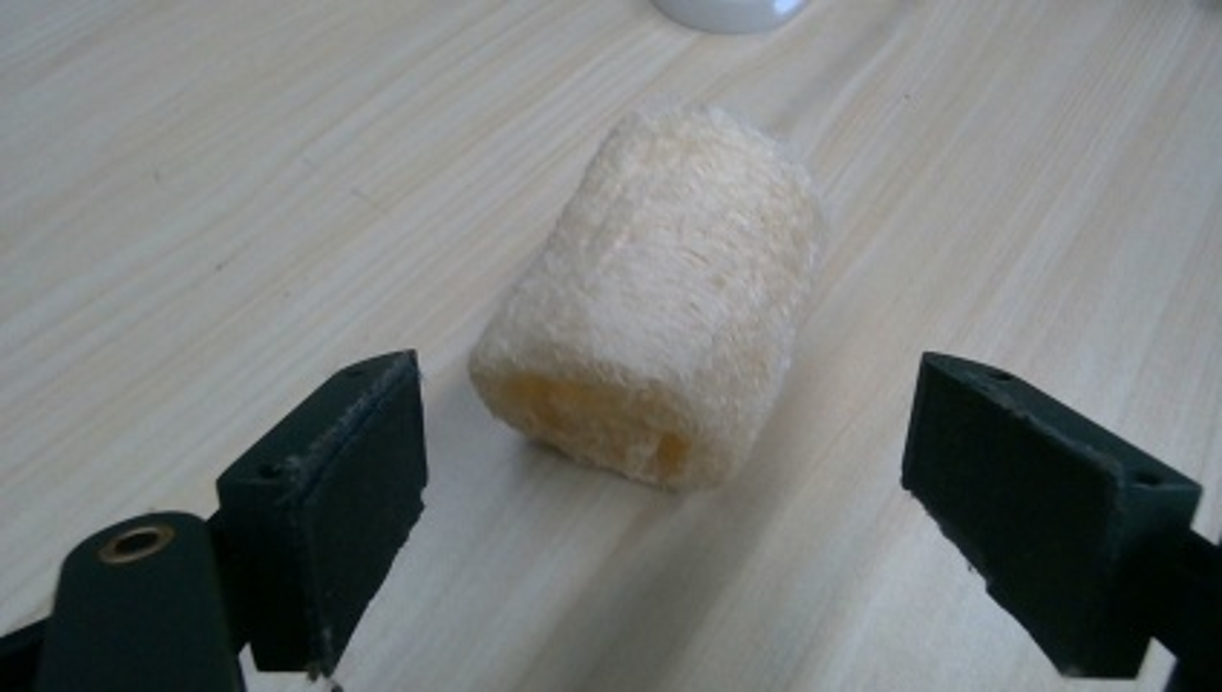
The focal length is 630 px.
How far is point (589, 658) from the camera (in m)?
0.143
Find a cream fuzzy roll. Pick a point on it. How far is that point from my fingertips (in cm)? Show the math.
Where the fingertips would meet: at (664, 387), depth ≈ 11.4 cm
Cream fuzzy roll: at (629, 358), depth ≈ 11.0 cm
Ahead = object depth - fingertip depth = 11.0 - 11.4 = -0.4 cm
Right of the fingertips ≈ -0.6 cm
Down from the fingertips ≈ -0.5 cm
Total distance = √(ahead² + right² + down²) = √((-0.4)² + (-0.6)² + (-0.5)²) = 0.9 cm
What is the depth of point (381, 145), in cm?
22.5
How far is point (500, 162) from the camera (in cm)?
22.0
